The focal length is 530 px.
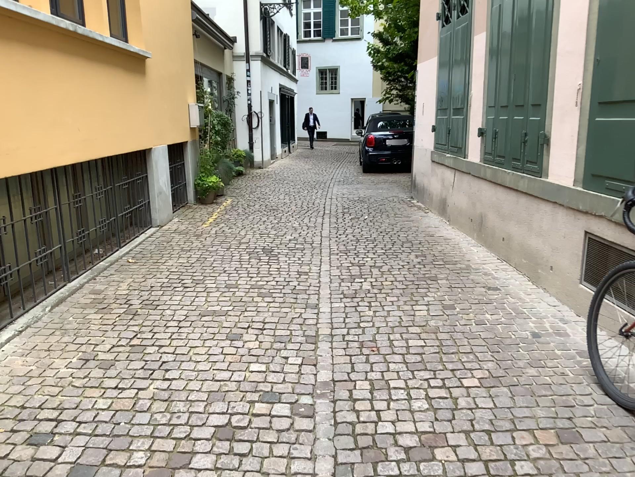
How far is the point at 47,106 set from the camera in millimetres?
3857

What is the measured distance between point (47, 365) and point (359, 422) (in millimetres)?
1825

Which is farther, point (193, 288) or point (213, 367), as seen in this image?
point (193, 288)

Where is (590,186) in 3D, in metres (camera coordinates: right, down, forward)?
(1.85, -0.35, 3.52)

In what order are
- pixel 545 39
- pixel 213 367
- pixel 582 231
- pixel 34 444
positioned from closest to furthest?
1. pixel 34 444
2. pixel 213 367
3. pixel 582 231
4. pixel 545 39

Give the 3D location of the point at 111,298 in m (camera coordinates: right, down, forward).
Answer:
(-1.57, 0.46, 4.13)

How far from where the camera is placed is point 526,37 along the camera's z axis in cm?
443

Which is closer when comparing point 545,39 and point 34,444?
point 34,444

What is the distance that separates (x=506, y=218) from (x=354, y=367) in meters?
2.67

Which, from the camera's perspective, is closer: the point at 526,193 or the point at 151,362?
the point at 151,362

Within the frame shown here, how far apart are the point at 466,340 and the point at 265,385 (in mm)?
1320

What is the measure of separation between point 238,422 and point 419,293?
215 cm

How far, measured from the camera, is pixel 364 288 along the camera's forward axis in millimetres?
4414

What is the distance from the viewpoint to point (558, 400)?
263 cm

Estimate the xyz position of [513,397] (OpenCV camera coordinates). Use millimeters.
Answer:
(1016, 800, 2666)

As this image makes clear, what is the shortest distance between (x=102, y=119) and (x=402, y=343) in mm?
3518

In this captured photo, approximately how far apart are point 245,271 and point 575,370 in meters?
2.91

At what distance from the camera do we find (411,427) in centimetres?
247

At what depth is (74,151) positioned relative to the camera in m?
4.36

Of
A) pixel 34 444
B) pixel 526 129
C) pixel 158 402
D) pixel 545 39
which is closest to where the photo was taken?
pixel 34 444

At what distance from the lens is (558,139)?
3939mm

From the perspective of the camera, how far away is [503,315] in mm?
3693

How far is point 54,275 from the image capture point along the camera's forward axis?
4363mm
